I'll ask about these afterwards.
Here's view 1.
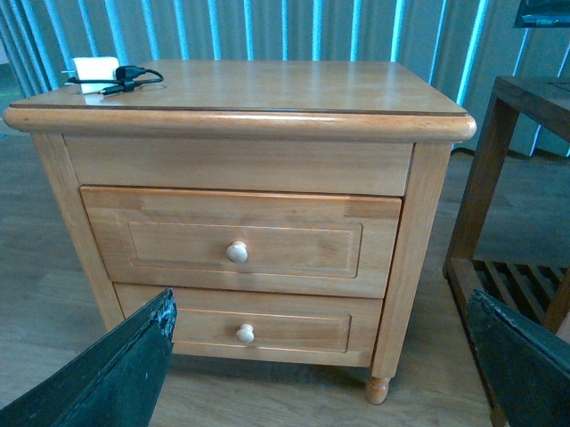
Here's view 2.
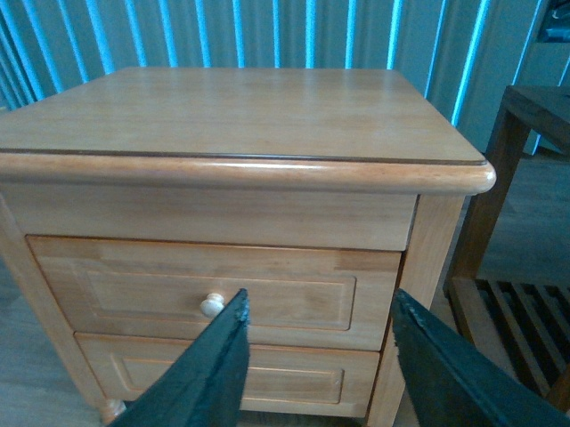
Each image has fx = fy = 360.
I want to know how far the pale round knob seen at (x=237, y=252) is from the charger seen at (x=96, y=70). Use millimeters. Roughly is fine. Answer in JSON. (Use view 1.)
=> {"estimate_mm": 262}
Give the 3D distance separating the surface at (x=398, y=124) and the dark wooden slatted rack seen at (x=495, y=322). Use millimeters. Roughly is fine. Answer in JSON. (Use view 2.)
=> {"estimate_mm": 594}
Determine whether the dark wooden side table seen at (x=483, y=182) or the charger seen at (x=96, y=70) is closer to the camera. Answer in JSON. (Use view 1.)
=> {"estimate": "charger"}
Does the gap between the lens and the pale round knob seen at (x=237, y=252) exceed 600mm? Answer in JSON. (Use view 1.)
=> {"estimate": false}
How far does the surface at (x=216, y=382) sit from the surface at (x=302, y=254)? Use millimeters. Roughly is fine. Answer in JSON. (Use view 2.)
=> {"estimate_mm": 264}
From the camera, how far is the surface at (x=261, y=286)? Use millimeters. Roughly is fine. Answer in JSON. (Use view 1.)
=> {"estimate_mm": 470}
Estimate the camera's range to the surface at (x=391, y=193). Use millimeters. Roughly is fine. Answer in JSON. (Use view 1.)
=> {"estimate_mm": 385}
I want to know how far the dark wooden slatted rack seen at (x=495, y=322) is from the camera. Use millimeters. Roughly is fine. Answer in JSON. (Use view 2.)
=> {"estimate_mm": 733}
